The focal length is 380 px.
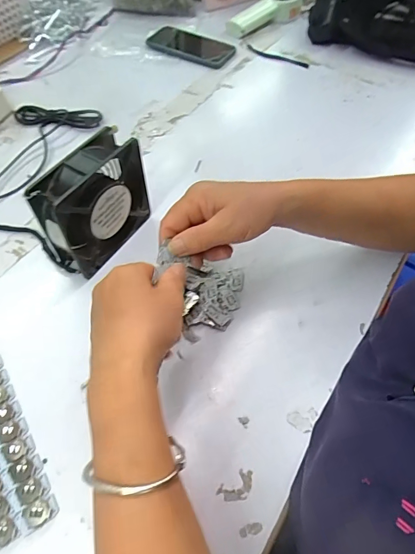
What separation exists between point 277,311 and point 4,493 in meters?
0.292

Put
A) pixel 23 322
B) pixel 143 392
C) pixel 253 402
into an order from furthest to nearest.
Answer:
pixel 23 322 > pixel 253 402 > pixel 143 392

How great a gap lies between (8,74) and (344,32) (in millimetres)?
632

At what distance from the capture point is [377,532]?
181 mm

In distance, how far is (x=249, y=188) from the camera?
1.126ft

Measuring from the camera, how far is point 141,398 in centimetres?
22.6

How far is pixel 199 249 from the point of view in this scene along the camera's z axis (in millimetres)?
334

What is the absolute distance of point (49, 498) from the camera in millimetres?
306

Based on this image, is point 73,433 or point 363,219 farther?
point 363,219

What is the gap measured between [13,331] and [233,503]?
0.269m

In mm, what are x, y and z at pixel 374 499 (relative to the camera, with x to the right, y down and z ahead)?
(84, 112, 194)

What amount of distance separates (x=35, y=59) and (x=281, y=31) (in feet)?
1.628

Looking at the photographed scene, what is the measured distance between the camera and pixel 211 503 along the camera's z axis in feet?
1.008

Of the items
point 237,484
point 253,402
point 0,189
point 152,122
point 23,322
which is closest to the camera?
point 237,484

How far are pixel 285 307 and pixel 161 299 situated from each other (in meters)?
0.174

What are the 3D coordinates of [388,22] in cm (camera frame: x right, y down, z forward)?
(35.2, -49.6, 73.4)

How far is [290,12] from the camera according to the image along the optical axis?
81.9 cm

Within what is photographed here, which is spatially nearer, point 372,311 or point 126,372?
point 126,372

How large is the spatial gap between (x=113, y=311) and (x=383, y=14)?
0.815 meters

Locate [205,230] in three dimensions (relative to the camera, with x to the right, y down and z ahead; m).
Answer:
(-0.002, -0.041, 0.329)

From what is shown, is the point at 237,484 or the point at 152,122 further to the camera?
the point at 152,122

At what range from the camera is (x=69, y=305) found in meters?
0.409

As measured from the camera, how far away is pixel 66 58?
2.306 ft
